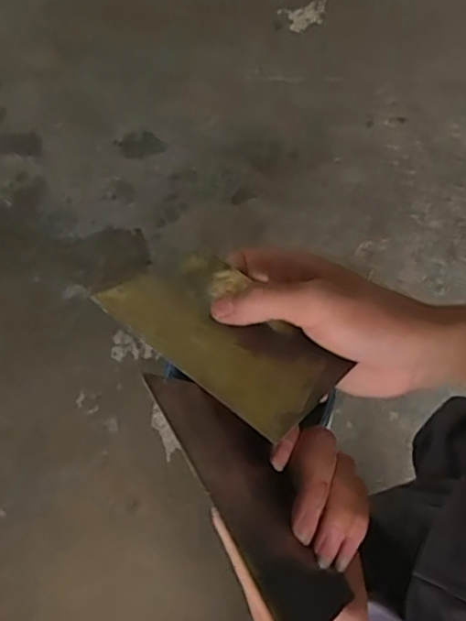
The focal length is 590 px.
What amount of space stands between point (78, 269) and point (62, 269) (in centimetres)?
4.0

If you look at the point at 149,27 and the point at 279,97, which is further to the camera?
the point at 149,27

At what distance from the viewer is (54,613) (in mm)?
1184

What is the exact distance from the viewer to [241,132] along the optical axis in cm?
157.4

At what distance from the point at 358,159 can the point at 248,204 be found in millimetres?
319

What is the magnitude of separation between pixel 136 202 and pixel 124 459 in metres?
0.642

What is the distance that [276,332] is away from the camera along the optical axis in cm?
32.0

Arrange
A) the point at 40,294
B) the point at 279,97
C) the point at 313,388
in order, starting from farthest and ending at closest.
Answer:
the point at 279,97
the point at 40,294
the point at 313,388

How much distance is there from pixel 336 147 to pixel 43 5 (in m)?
1.058

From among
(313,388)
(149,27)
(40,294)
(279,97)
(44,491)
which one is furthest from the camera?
(149,27)

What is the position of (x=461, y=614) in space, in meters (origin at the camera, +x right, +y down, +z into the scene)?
(0.109, 0.145, 0.276)

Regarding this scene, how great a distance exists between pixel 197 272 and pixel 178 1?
65.92 inches

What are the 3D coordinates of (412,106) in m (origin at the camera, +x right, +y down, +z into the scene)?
(0.465, -0.526, 1.555)

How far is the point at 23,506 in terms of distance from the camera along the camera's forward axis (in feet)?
4.151

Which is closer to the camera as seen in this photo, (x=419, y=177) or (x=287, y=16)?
(x=419, y=177)

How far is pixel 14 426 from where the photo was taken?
1317mm

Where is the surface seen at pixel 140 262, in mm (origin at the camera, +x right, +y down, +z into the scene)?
(-236, -122, 1518)

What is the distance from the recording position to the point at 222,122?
1.568 meters

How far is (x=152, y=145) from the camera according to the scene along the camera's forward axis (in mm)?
1610

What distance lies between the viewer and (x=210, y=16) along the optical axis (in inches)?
64.62

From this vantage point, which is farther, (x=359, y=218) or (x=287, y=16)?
(x=287, y=16)

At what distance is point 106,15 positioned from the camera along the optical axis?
186.4 cm

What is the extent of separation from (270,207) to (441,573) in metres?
1.269
